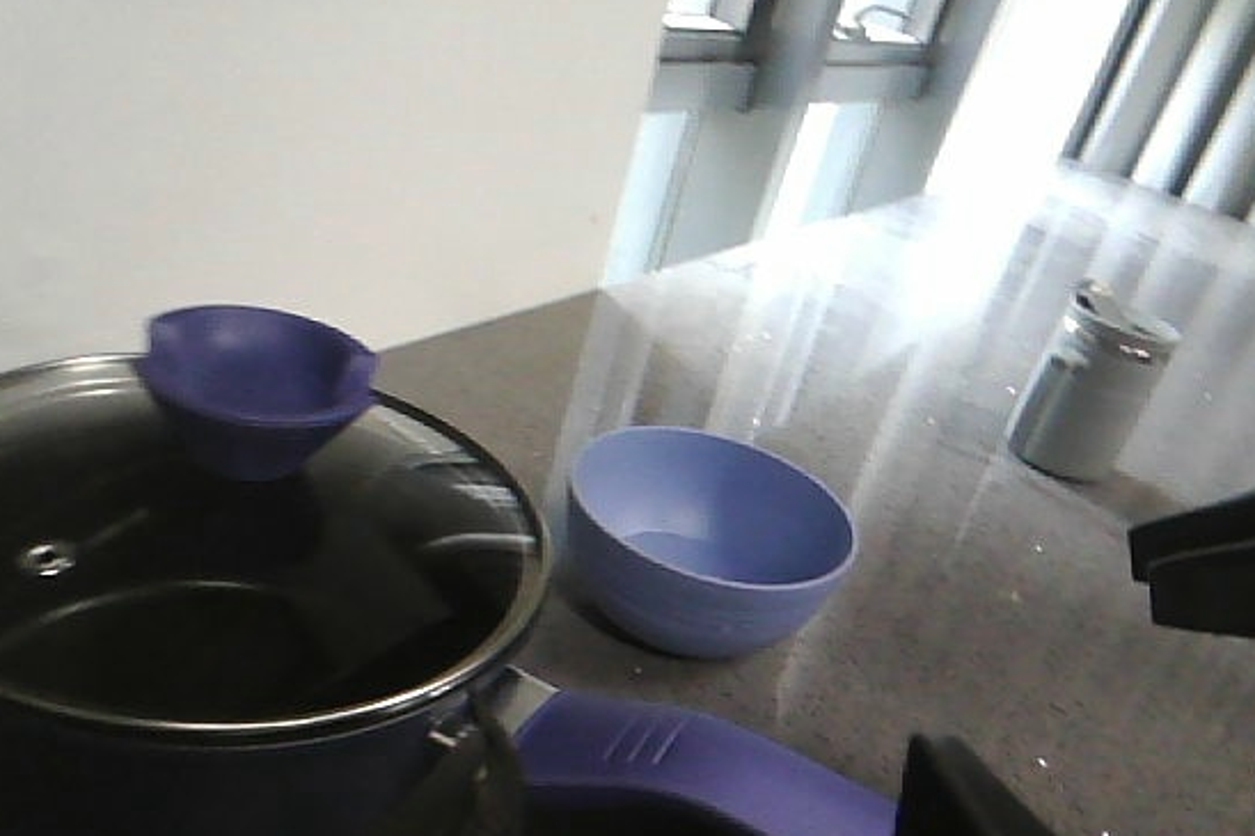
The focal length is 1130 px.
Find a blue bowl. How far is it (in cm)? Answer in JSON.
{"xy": [708, 546], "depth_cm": 62.2}
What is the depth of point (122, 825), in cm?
25.1
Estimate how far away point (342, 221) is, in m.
0.666
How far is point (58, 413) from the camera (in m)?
0.324
